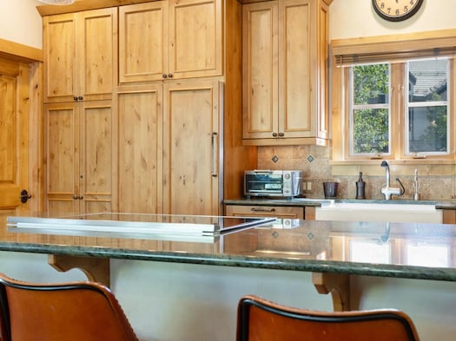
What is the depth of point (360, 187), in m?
4.23
